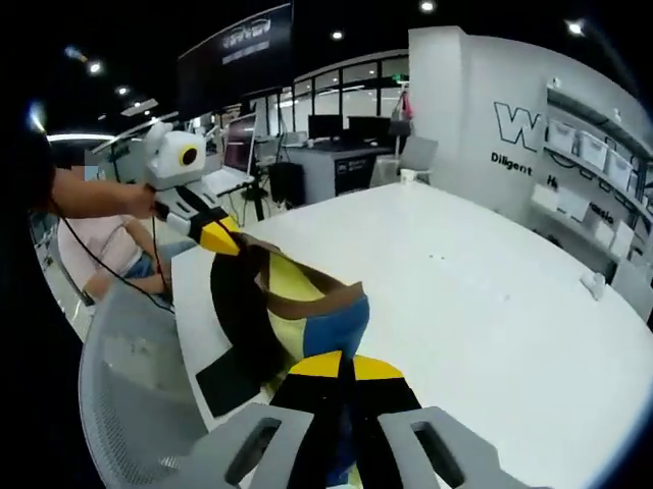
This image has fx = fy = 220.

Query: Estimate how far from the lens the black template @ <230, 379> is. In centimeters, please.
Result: 26
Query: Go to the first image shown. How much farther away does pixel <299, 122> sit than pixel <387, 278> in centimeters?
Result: 447
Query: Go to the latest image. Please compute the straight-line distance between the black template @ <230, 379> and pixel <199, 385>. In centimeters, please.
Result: 6
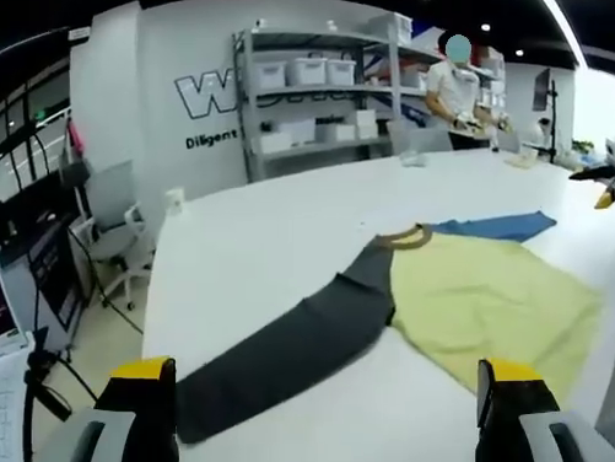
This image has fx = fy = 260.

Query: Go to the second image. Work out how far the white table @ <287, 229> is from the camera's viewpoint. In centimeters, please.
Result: 61
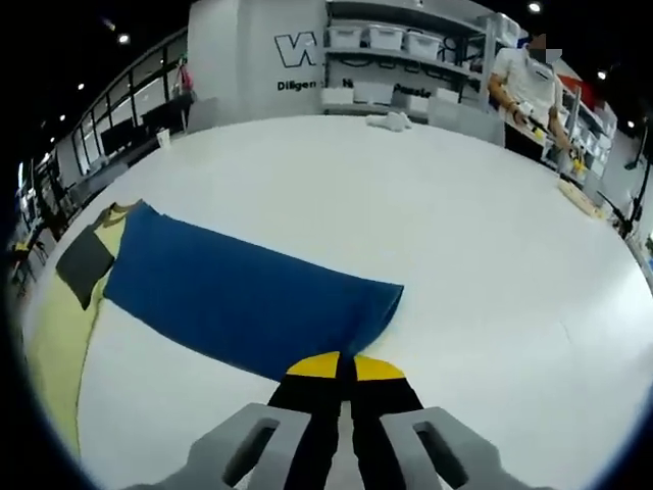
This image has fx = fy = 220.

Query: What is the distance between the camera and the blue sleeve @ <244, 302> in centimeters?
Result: 15
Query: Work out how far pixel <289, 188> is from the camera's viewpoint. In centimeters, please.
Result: 28
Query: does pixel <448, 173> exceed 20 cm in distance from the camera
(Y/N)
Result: Y
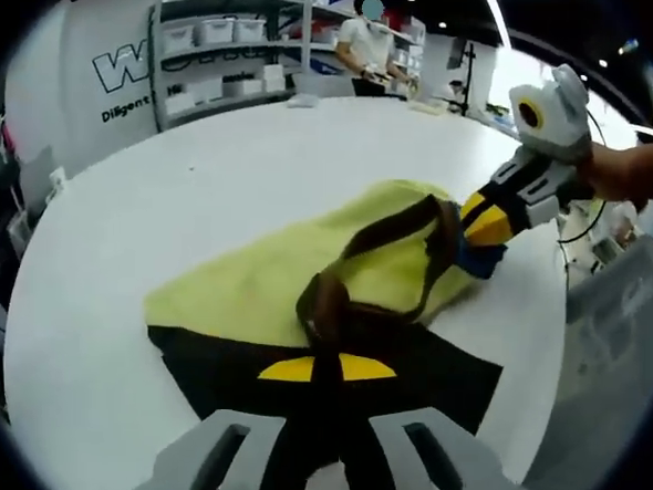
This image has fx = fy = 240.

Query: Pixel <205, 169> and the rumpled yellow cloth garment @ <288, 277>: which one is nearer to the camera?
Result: rumpled yellow cloth garment @ <288, 277>
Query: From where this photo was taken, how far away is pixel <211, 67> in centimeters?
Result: 176
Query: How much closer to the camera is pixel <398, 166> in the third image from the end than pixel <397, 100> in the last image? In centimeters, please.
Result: 40
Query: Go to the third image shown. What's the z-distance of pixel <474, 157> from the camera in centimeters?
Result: 47
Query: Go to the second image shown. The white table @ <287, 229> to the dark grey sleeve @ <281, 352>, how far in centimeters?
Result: 35
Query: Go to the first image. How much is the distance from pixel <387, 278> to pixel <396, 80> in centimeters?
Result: 373
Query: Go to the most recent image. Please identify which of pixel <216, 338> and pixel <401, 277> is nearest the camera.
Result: pixel <216, 338>
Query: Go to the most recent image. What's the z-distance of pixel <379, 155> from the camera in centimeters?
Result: 43
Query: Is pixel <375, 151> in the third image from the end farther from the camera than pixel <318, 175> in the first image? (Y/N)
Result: Y
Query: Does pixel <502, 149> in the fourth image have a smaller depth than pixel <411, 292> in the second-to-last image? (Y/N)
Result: N
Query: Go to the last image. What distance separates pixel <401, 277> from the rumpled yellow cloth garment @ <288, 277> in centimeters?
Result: 9
